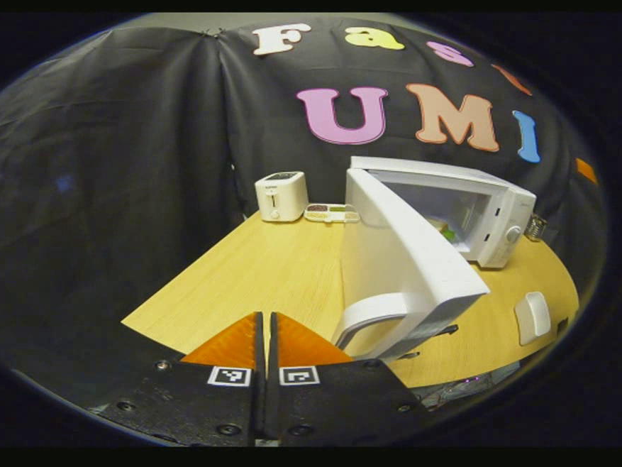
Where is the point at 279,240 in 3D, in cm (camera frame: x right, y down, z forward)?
(-8.5, 2.3, 60.1)

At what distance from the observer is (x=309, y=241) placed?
0.60 meters

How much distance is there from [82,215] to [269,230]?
1.770 ft

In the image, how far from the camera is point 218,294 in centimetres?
39.4

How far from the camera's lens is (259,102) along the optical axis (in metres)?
0.70

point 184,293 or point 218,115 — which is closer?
point 184,293

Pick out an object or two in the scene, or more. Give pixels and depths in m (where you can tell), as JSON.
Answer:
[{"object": "toaster", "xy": [281, 196], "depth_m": 0.661}, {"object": "wooden table", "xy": [266, 272], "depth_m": 0.467}, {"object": "white microwave oven", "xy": [490, 215]}]

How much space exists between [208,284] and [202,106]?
68.0 cm

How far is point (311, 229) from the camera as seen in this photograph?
0.67 m

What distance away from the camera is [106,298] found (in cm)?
42.6

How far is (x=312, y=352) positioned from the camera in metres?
0.10

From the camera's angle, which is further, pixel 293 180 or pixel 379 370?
pixel 293 180

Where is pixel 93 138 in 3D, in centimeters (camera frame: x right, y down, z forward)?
(-52.6, -28.2, 32.1)

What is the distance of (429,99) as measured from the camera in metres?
0.57

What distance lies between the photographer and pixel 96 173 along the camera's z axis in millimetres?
358

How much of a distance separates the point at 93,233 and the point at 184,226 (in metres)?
0.32

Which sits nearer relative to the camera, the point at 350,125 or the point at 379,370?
the point at 379,370

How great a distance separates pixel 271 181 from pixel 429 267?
60.6 cm
